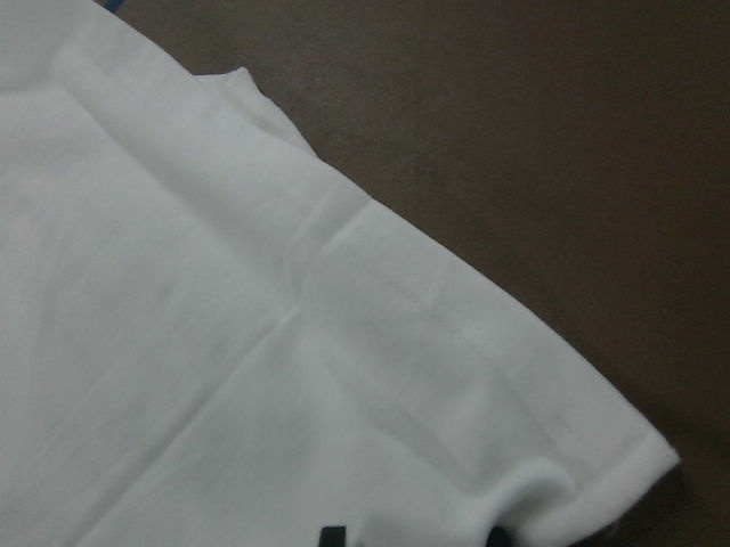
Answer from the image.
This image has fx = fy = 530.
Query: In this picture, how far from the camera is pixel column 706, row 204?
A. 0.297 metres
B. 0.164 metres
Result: B
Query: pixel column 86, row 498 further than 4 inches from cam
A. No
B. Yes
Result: B
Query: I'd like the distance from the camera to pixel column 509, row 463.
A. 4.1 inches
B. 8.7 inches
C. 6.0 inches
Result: C
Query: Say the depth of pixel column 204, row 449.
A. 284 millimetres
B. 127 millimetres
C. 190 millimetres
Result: C
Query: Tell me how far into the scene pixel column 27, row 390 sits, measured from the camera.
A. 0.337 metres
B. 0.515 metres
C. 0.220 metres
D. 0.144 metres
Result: C
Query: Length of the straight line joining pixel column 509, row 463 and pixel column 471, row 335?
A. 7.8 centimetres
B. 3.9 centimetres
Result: B
